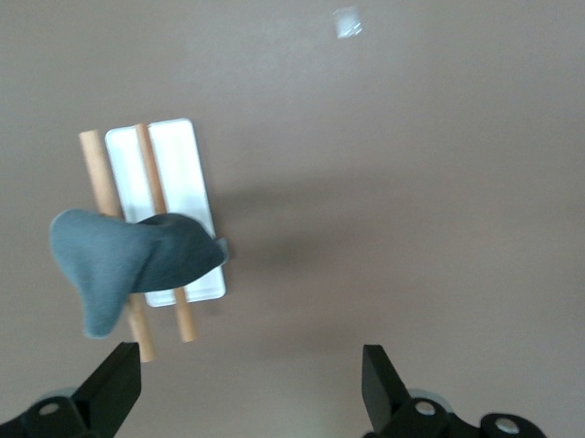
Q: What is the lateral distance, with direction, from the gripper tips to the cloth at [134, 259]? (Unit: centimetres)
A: left 11.4
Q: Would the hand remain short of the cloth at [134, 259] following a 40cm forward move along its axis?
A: no
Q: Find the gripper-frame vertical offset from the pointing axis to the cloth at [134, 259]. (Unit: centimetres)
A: up 0.4
